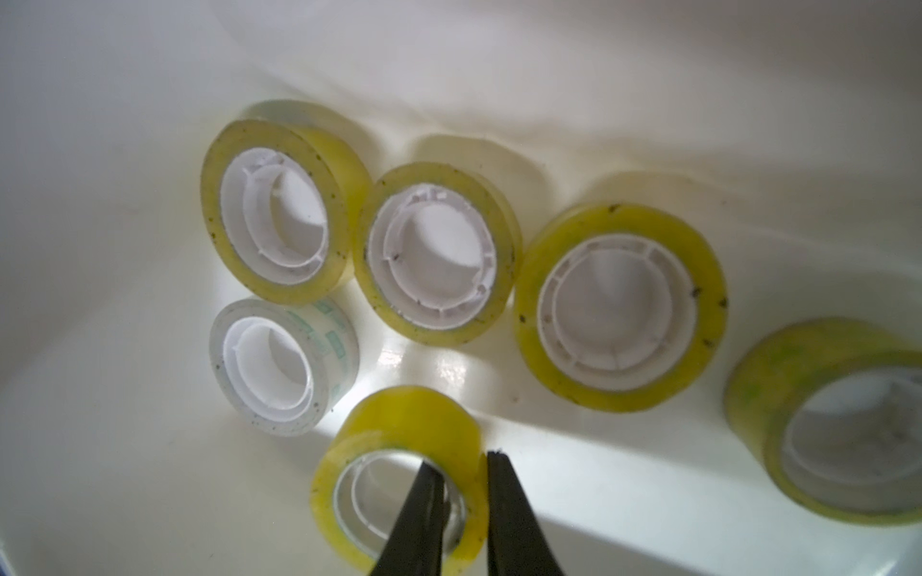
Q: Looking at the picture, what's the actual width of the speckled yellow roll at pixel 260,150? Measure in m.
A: 0.047 m.
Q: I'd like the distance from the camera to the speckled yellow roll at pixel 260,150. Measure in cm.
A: 9.1 cm.
